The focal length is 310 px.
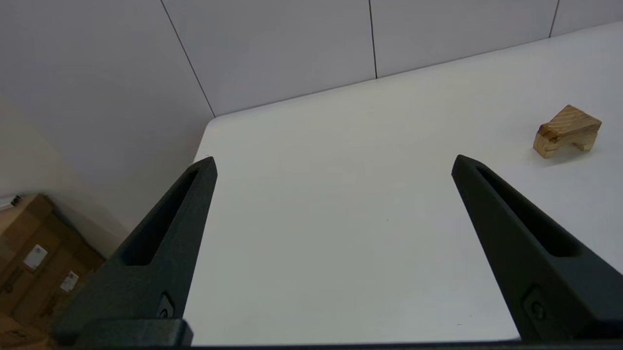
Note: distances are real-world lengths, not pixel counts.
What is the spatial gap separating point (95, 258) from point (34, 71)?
0.709 metres

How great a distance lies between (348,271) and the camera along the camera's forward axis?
0.363 m

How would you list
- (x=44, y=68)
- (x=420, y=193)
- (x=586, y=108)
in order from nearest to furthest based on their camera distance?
(x=420, y=193), (x=586, y=108), (x=44, y=68)

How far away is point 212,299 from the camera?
0.370m

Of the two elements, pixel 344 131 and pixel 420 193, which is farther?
pixel 344 131

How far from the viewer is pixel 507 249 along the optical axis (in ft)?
0.291

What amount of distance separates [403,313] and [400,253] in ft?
0.239

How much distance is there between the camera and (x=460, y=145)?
19.42 inches

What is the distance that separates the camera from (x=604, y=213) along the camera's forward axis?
0.353 meters

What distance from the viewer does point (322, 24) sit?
663mm

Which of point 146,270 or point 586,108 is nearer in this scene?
point 146,270

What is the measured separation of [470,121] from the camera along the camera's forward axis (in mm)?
536

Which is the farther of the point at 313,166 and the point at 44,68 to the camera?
the point at 44,68

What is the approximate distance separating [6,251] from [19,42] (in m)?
0.541

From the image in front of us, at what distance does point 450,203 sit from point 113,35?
0.713 metres

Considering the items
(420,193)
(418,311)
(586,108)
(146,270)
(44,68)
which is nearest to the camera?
(146,270)

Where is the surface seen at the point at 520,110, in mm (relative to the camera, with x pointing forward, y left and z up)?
(534, -350, 119)

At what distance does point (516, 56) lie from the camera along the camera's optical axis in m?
0.689

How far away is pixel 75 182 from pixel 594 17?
55.47 inches

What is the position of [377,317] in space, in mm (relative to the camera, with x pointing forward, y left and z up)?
(316, -62, -140)

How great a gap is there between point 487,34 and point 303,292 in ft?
2.314

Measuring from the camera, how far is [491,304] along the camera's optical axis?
0.303 meters

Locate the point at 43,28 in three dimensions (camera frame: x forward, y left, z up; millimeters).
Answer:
(617, 541, 299)
